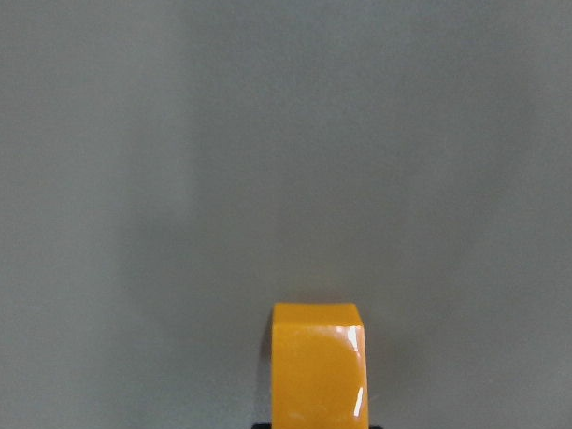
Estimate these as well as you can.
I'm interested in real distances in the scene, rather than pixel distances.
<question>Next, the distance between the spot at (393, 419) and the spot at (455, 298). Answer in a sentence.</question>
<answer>Going straight from the spot at (393, 419) to the spot at (455, 298) covers 5.7 cm.</answer>
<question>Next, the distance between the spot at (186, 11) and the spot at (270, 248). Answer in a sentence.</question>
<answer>Going straight from the spot at (186, 11) to the spot at (270, 248) covers 8.9 cm.</answer>
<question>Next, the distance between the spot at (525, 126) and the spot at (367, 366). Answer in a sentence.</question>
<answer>Going straight from the spot at (525, 126) to the spot at (367, 366) covers 10.9 cm.</answer>
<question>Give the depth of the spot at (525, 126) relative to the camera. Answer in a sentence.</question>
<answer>The scene depth at the spot at (525, 126) is 15.6 cm.</answer>
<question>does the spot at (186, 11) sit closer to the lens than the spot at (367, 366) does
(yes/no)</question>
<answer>Yes</answer>
